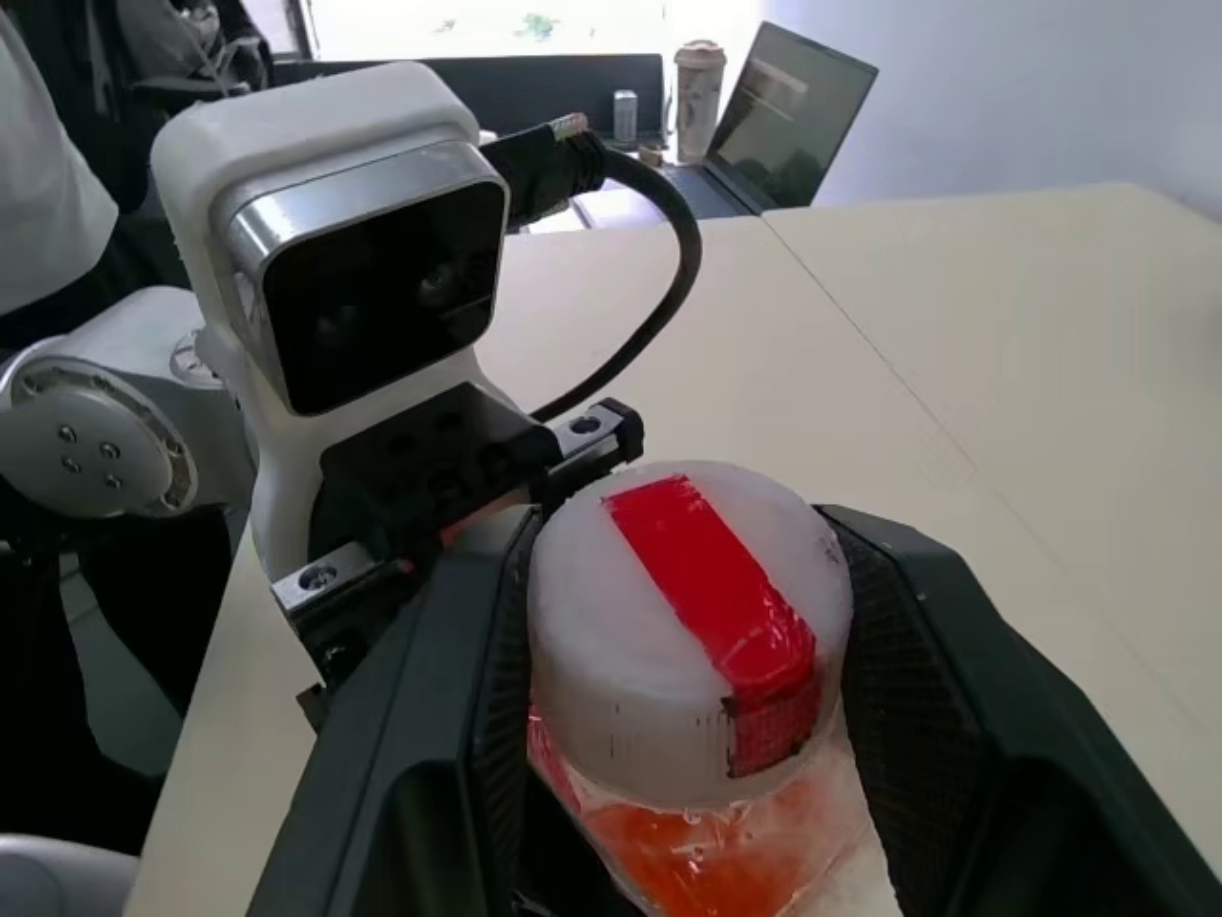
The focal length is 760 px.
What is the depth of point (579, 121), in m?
0.139
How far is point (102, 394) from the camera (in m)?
0.209
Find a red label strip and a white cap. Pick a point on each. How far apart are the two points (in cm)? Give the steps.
Red label strip: pixel (757, 640), depth: about 7.7 cm
White cap: pixel (631, 692), depth: about 7.5 cm
Difference in the image plane: about 1.4 cm
Depth difference = 7.7 - 7.5 = 0.2 cm
Distance = sqrt(difference in the image plane^2 + depth difference^2) = sqrt(1.4^2 + 0.2^2) = 1.4 cm
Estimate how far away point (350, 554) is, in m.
0.141
